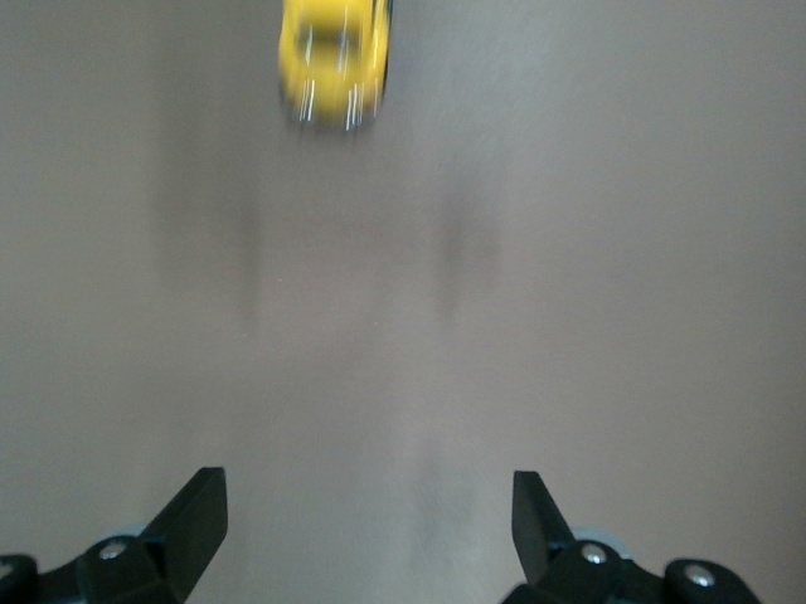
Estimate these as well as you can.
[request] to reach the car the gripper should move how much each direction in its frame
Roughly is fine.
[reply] Left 2 centimetres, then up 15 centimetres, then forward 4 centimetres.
